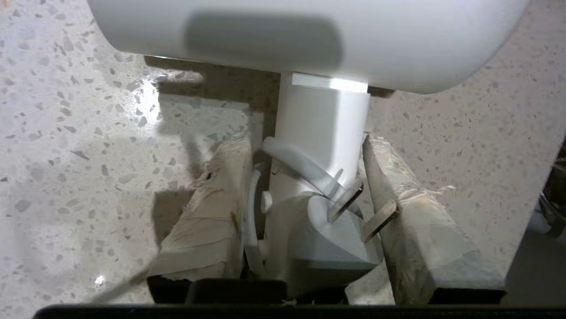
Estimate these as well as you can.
Q1. Tell me how far into the scene pixel <244, 132> sits, measured from the camera. Roughly is fine.
A1. Approx. 5 in.

Q2. Depth to pixel <122, 41>, please. Roughly is fine.
A2. Approx. 4 in.

Q3. How far is pixel <125, 19> from where the picture was taken? Roughly is fine.
A3. Approx. 3 in.

Q4. Pixel <351, 133> vs pixel <157, 24>: is the first one nearer the camera? Return a boolean.
A4. False

